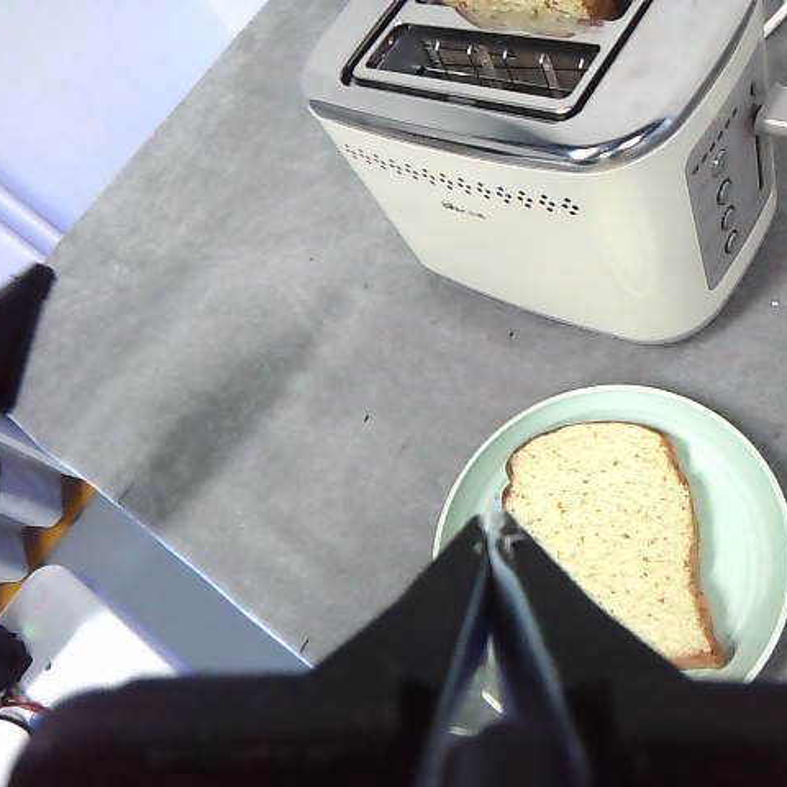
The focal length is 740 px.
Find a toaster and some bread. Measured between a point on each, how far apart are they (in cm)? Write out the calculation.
Toaster: at (581, 176), depth ≈ 34.3 cm
Bread: at (599, 491), depth ≈ 42.6 cm
Offset across the image ≈ 15.9 cm
Depth offset = 42.6 − 34.3 = 8.3 cm
Distance = √(offset across the image² + depth offset²) = √(15.9² + 8.3²) = 17.9 cm
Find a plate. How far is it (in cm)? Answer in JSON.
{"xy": [748, 558], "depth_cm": 39.7}
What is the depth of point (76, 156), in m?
1.373
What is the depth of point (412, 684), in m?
0.064
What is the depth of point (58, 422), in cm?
66.3
